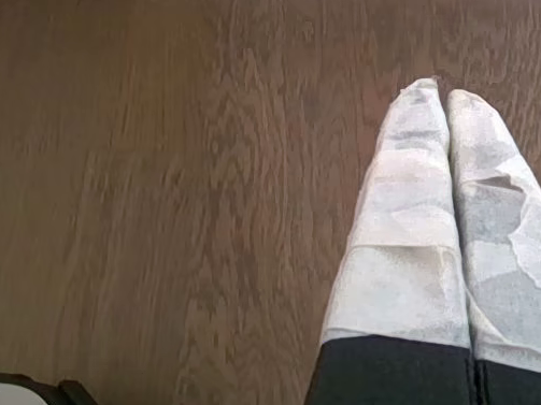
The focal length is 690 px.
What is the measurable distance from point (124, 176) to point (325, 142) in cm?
22.3

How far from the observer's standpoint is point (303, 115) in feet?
2.585

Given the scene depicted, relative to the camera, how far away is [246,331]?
2.392 feet

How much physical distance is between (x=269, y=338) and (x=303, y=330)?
0.036 meters

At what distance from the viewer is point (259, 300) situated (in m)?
0.736

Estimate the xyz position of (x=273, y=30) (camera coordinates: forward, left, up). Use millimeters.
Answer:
(823, -6, 206)

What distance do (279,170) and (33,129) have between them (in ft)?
0.920

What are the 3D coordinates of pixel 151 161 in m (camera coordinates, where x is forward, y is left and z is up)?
(0.794, 0.127, 0.047)

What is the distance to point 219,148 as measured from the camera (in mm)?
788

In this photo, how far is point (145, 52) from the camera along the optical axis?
834 mm

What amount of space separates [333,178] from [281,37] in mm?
188

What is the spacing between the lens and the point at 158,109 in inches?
31.92

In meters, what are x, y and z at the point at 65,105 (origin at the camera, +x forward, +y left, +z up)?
(0.824, 0.228, 0.112)

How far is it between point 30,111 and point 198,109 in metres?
0.189

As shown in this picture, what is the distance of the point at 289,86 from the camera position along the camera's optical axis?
2.625 feet

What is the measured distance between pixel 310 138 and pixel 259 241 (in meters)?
0.128

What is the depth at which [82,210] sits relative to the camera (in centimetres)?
78.6

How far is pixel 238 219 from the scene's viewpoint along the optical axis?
76.3cm
